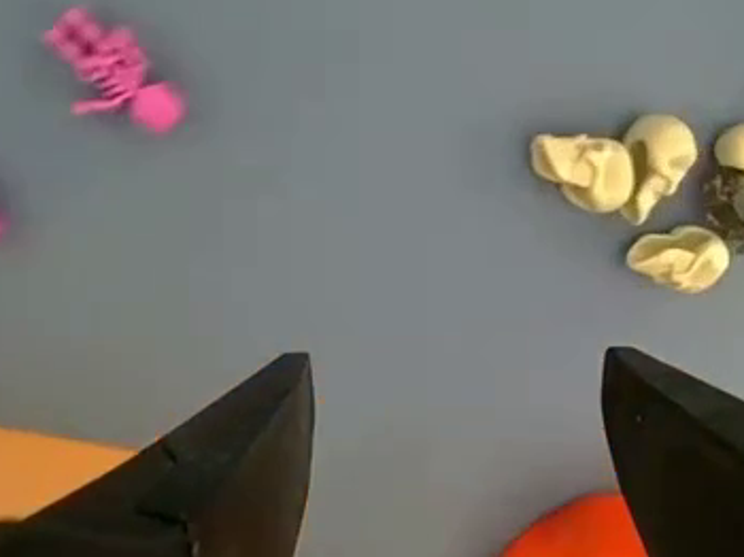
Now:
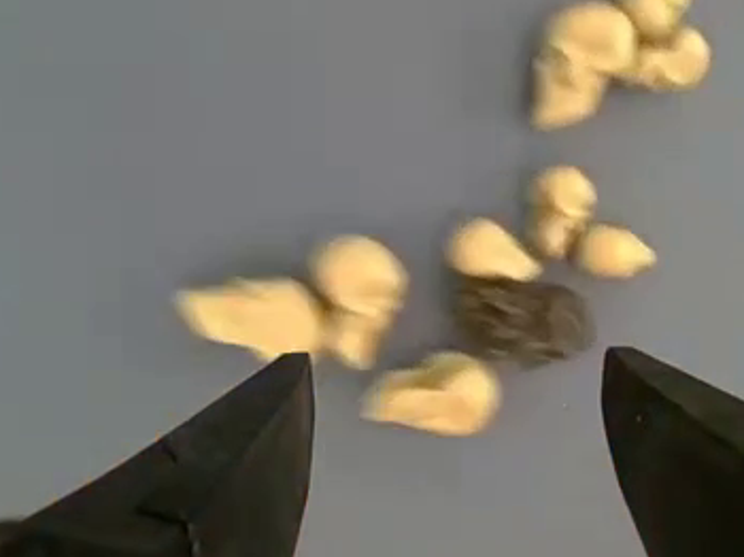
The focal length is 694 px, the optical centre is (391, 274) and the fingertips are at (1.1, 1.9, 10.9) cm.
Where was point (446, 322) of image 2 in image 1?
[693, 204]
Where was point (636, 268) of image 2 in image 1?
out of view
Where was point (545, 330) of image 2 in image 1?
out of view
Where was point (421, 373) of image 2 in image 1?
[671, 238]
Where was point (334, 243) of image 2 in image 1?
[659, 121]
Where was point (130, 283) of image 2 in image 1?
[492, 121]
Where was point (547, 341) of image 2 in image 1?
out of view
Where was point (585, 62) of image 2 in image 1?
out of view
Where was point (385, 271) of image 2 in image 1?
[691, 149]
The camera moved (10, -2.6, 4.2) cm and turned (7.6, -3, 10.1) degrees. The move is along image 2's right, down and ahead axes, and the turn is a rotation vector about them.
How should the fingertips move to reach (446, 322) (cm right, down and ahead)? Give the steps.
Same point in image 1: (693, 204)
Lens distortion: small
With the camera's turn undone = (693, 204) rotated by (-7.6, 3, -10.1) degrees = (725, 239)
Shift in x = 725 - 446 = 279 px
Pixels from centre = 725 - 391 = 334 px
Depth = (focal length * move right - pixels from centre * move ahead) / shift = (694 * 10 - 334 * 4.2) / 279 = (6940 - 1402.8) / 279 = 5537.2 / 279 = 19.8 cm
Right of the camera = (x - centre x) * depth / focal length = (446 - 391) * 19.8 / 694 = 1.6 cm
Down from the camera = (y - centre y) * depth / focal length = (322 - 274) * 19.8 / 694 = 1.4 cm
From the fingertips = (right, down, depth) - fingertips = (1.6, 1.4, 19.8) - (1.1, 1.9, 10.9) = (0.5, -0.5, 8.9) cm
Between the fingers? no
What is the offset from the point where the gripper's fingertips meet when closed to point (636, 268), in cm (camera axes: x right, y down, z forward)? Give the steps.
Same point in image 1: out of view, so can't triangulate
Depth: about 19.9 cm
Right of the camera = (x - centre x) * depth / focal length = (636 - 391) * 19.9 / 694 = 7.0 cm
Down from the camera = (y - centre y) * depth / focal length = (268 - 274) * 19.9 / 694 = -0.2 cm
From the fingertips = (right, down, depth) - fingertips = (7.0, -0.2, 19.9) - (1.1, 1.9, 10.9) = (5.9, -2.1, 9.0) cm
Between the fingers? no
